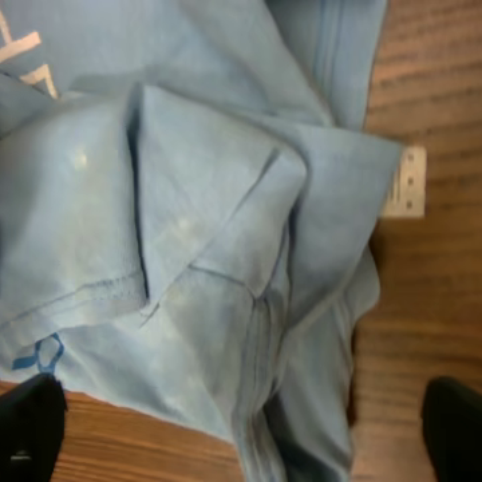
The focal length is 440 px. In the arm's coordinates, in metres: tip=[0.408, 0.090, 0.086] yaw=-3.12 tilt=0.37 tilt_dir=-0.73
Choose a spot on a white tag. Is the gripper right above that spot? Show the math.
White tag: pixel (405, 201)
Going straight down, the gripper lands at: (293, 304)
Error right in the image ~ 0.038 m
Error up in the image ~ 0.036 m
Image right, in the arm's axes = (cos(yaw), sin(yaw)) = (cos(-3.12), sin(-3.12)) = (-1.000, -0.022)
Image up, in the arm's axes = (-sin(yaw), cos(yaw)) = (0.022, -1.000)
Move = error right * image right + error up * image up = 0.038 * (-1.000, -0.022) + 0.036 * (0.022, -1.000) = (-0.037, -0.037) m
Target = tip + move = (0.408, 0.090) + (-0.037, -0.037) = (0.371, 0.053) m
Length of the move = sqrt((-0.037)**2 + (-0.037)**2) = 0.052 m
Lined up (within 0.02 m)? 0.052 >= 0.02, so no
